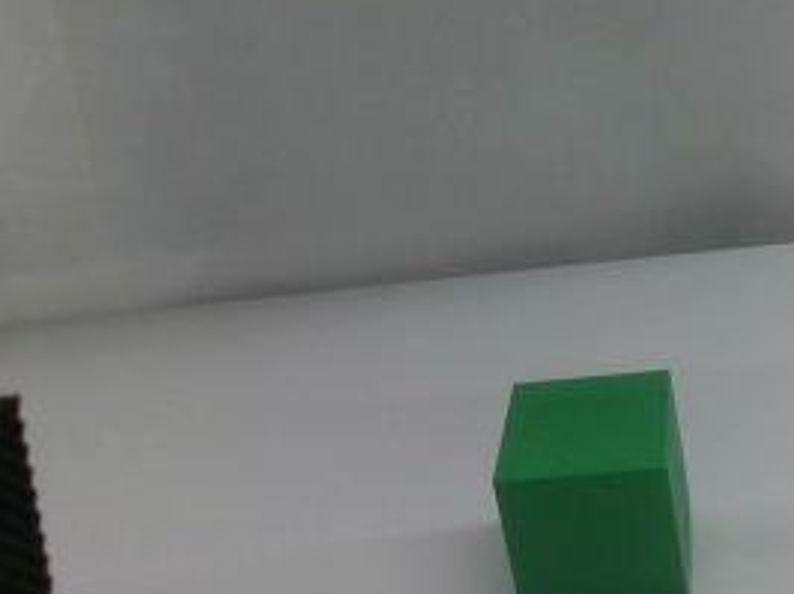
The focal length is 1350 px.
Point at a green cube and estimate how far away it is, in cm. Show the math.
Pixel: (595, 491)
Edges: (498, 507), (686, 490)
Apparent size = sqrt((686 - 498)^2 + (507 - 490)^2) = 189 px
Actual size ≈ 5.3 cm
Depth = focal length * actual size / apparent size = 1350 * 5.3 / 189 = 37.9 cm
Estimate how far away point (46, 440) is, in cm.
54.5
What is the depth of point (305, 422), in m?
0.524
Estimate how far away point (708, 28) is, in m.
0.579
